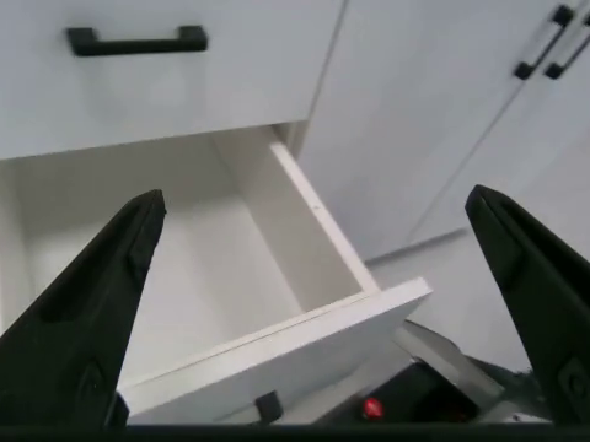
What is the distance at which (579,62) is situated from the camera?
69.0 cm

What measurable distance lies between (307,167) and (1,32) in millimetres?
344

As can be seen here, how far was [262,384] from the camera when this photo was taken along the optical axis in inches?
12.81

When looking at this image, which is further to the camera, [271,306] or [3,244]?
[271,306]

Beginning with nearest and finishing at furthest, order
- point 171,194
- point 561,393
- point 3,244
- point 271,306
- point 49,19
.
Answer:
point 561,393
point 49,19
point 3,244
point 271,306
point 171,194

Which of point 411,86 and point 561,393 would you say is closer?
point 561,393

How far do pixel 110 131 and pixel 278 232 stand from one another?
9.54 inches

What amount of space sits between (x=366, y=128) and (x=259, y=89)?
180 mm

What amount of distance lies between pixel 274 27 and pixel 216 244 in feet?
0.942

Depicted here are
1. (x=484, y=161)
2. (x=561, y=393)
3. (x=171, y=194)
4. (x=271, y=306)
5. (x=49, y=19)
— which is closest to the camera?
(x=561, y=393)

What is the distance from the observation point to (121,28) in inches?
11.96

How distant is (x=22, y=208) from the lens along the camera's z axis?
495 mm

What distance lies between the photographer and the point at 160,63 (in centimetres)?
33.7

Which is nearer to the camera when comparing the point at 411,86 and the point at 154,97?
the point at 154,97

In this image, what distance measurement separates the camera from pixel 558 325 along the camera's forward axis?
8.8cm

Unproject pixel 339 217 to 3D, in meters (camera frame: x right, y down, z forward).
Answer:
(0.074, -0.005, 0.676)

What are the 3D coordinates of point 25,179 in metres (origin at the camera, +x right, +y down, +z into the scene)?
(-0.360, -0.055, 0.521)

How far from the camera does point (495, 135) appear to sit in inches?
29.37

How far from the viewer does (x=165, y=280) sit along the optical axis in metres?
0.486

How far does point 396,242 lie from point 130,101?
2.256ft

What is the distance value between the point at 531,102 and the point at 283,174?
1.715ft

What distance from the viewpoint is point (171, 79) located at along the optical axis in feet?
1.154

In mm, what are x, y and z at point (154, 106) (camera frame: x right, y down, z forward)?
(-129, -105, 362)
